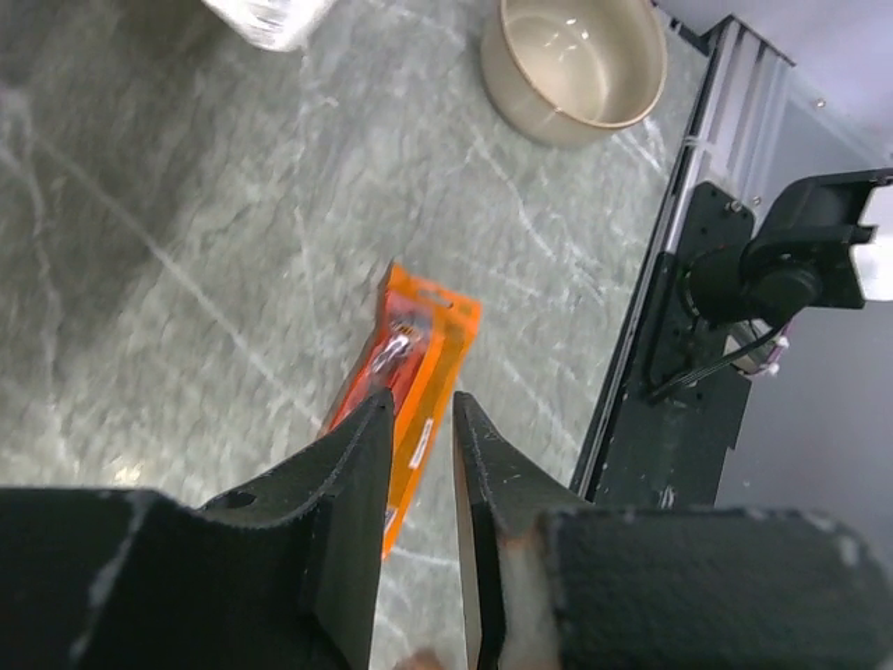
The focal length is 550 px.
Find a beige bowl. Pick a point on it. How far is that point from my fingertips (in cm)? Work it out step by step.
Where the fingertips would meet: at (422, 403), depth ≈ 14.9 cm
Beige bowl: at (575, 69), depth ≈ 45.3 cm
Ahead = object depth - fingertip depth = 45.3 - 14.9 = 30.4 cm
Right of the fingertips ≈ 11.5 cm
Down from the fingertips ≈ -24.3 cm
Total distance = √(ahead² + right² + down²) = √(30.4² + 11.5² + (-24.3)²) = 40.6 cm
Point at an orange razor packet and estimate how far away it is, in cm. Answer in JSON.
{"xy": [426, 324], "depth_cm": 36.4}
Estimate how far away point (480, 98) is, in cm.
42.4
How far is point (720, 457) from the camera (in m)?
0.462
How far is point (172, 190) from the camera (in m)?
0.334
